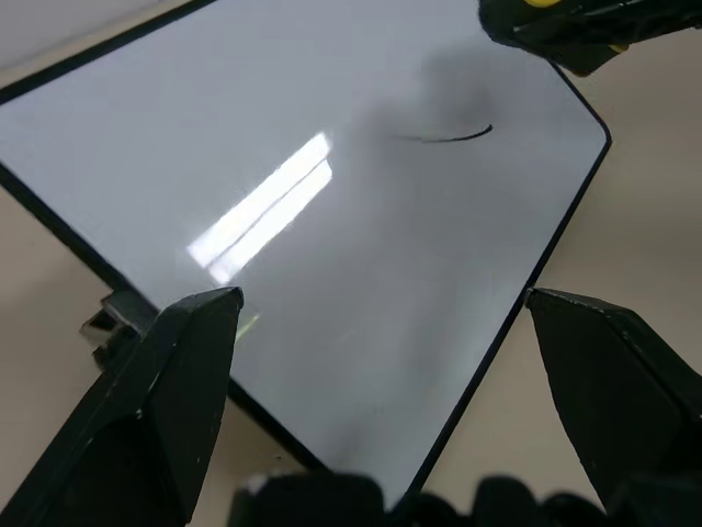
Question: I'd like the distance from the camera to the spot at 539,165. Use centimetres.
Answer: 24.6 cm

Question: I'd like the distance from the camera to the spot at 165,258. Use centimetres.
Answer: 14.6 cm

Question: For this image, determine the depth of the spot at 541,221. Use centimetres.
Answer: 23.3 cm

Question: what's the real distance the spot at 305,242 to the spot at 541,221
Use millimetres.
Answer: 137 mm

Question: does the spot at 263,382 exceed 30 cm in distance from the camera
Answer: No

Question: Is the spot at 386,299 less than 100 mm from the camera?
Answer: No

